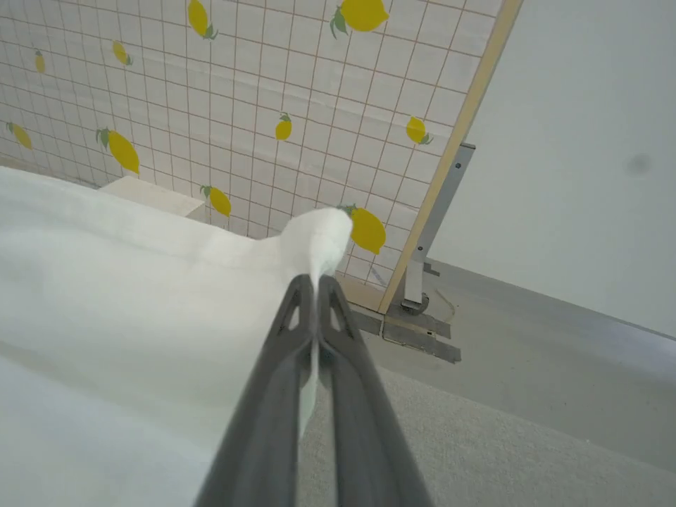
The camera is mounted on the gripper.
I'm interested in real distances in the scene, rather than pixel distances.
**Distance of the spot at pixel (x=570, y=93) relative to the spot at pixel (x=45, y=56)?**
Roughly 1082 mm.

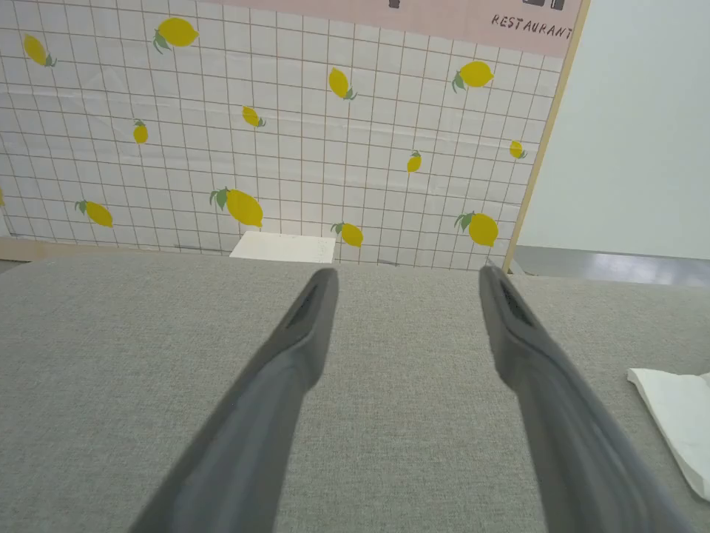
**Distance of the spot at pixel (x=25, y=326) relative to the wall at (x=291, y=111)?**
Roughly 628 mm.

